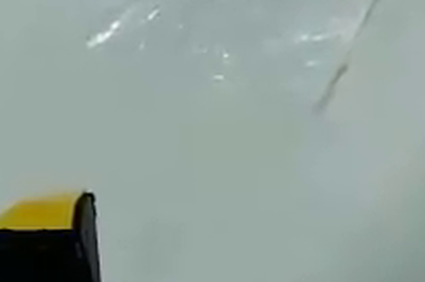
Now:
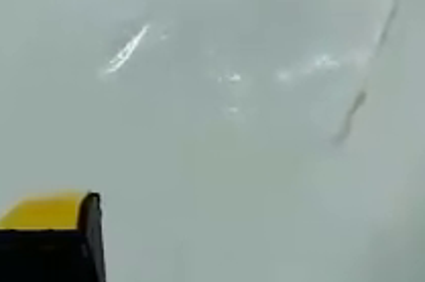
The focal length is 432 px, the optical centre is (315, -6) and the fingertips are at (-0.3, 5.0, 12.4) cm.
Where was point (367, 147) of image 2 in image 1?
[352, 120]
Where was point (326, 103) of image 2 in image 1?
[309, 74]
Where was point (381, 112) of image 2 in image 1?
[366, 86]
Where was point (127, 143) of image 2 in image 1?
[113, 115]
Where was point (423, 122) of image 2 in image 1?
[406, 95]
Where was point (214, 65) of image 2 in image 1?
[202, 42]
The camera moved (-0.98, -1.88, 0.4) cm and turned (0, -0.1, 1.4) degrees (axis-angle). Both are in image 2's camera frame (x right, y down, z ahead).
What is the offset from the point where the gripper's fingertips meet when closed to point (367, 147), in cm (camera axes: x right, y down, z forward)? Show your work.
In image 1: (352, 120)
Lens distortion: too large to triangulate
Depth ~ 25.5 cm
Right of the camera ~ 3.2 cm
Down from the camera ~ 9.5 cm
From the fingertips = (right, down, depth) - fingertips = (3.2, 9.5, 25.5) - (-0.3, 5.0, 12.4) = (3.5, 4.5, 13.1) cm
Between the fingers? no
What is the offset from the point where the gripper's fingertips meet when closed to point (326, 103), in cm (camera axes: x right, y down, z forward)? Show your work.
In image 1: (309, 74)
Lens distortion: small
Corrected for the turn = (309, 74) rotated by (0, 0.1, -1.4) degrees = (312, 74)
Disparity in y = 74 - 103 = -29 px
Pixels from centre = 74 - (-6) = 80 px
Depth = (focal length * move down - pixels from centre * move ahead) / disparity = (432 * (-1.88) - 80 * 0.4) / (-29) = (-812.16 - 32) / (-29) = -844.16 / (-29) = 29.1 cm
Right of the camera ~ 0.8 cm
Down from the camera ~ 7.5 cm
From the fingertips = (right, down, depth) - fingertips = (0.8, 7.5, 29.1) - (-0.3, 5.0, 12.4) = (1.1, 2.5, 16.7) cm
Between the fingers? no
